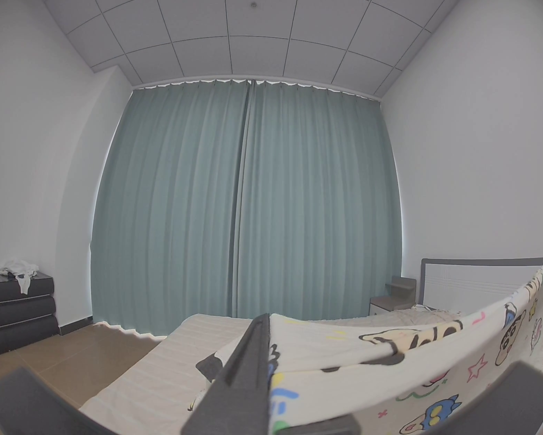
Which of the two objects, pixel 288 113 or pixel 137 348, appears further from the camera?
pixel 288 113

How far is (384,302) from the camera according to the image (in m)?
1.45

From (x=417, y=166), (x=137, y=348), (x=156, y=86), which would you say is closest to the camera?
(x=137, y=348)

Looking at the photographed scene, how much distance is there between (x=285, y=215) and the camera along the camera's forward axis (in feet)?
5.24

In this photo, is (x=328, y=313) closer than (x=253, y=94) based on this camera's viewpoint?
Yes

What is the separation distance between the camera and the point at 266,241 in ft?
5.07

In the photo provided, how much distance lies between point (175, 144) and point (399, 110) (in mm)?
2513

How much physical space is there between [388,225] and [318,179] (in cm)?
90.6

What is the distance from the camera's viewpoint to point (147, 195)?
1.53 metres

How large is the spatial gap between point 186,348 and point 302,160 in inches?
68.45

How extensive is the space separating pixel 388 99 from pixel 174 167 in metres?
2.64

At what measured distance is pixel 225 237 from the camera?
1521 millimetres

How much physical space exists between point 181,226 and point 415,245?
2.23 m

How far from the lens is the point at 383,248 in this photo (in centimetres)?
164.7

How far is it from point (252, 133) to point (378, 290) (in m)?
2.06

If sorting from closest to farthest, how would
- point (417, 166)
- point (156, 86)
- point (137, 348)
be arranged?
point (137, 348) < point (417, 166) < point (156, 86)

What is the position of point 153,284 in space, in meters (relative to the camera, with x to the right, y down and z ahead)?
(-1.100, 0.614, 1.409)

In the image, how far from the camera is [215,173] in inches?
63.37

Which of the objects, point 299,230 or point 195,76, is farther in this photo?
point 195,76

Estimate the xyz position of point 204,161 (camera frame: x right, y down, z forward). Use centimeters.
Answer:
(-64.0, -54.4, 162.3)

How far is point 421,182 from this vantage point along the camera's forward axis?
4.610ft

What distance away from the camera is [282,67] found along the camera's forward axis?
5.548 ft

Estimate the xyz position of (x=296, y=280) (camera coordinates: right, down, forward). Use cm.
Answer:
(21.7, 54.9, 151.4)
